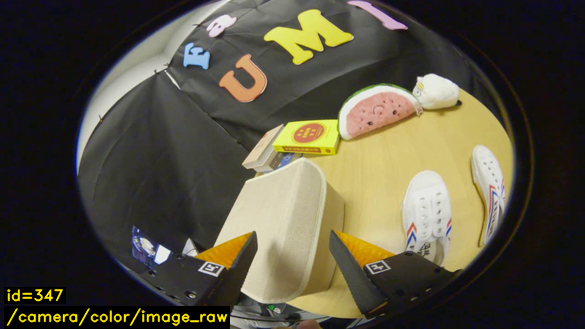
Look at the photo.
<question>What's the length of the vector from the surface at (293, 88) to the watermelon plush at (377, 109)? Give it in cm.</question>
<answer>48.8</answer>
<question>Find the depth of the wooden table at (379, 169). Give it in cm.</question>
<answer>33.8</answer>
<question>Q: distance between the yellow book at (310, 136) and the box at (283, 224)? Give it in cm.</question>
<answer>43.4</answer>
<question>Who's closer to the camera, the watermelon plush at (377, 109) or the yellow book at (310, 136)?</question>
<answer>watermelon plush</answer>
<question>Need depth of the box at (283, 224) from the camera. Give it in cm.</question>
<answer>17.4</answer>
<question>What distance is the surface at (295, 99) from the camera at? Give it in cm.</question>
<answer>72.4</answer>
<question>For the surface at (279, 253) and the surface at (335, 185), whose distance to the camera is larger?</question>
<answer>surface at (335, 185)</answer>
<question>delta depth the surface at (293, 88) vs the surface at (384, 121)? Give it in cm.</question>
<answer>28.9</answer>
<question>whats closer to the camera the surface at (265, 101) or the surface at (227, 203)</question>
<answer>surface at (265, 101)</answer>
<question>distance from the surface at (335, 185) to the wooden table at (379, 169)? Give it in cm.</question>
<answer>13.3</answer>
